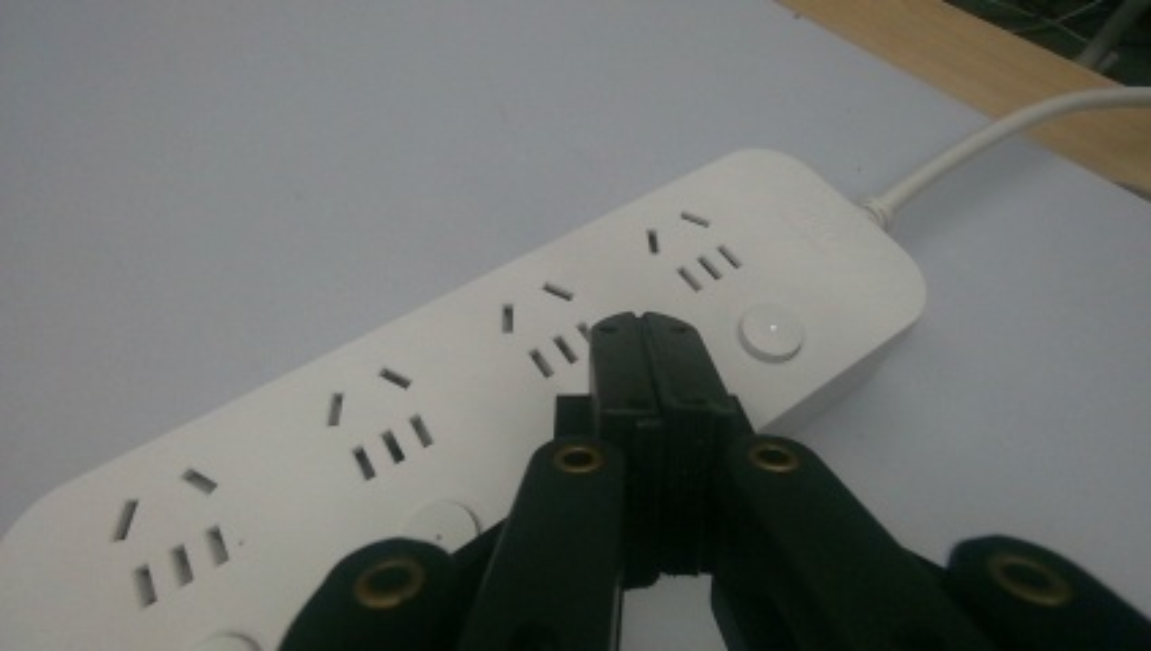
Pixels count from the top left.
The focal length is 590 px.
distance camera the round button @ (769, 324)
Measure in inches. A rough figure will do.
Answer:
5 inches or so.
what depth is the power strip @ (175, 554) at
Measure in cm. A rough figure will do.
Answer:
It's 11 centimetres away.
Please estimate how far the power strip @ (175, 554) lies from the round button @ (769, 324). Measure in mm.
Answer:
roughly 130 millimetres
